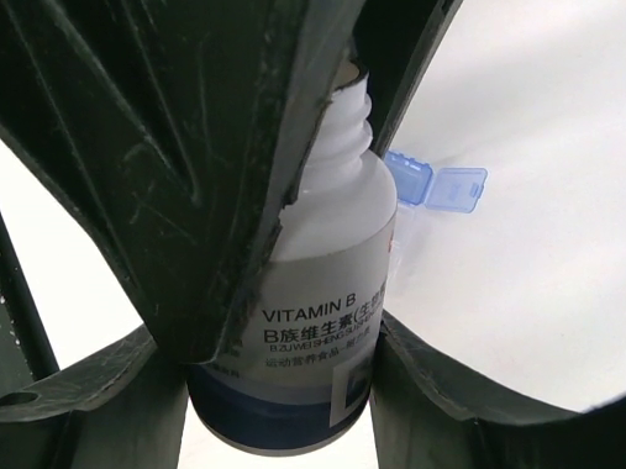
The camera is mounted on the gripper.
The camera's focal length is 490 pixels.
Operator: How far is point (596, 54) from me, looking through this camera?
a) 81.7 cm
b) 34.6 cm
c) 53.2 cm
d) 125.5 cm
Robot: b
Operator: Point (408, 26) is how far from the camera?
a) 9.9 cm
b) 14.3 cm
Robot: a
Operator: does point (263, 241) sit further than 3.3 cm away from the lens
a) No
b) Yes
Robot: b
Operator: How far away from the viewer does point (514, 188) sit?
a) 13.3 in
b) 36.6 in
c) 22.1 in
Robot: a
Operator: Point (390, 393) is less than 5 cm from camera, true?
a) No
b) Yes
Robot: a
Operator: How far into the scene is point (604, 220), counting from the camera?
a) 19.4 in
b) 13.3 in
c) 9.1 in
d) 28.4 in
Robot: b
